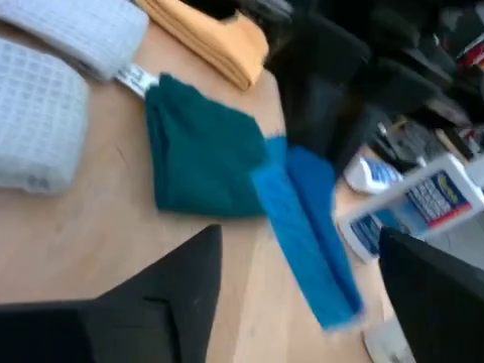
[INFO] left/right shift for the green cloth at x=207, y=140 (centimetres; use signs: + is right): -7
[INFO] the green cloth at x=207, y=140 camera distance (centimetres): 28
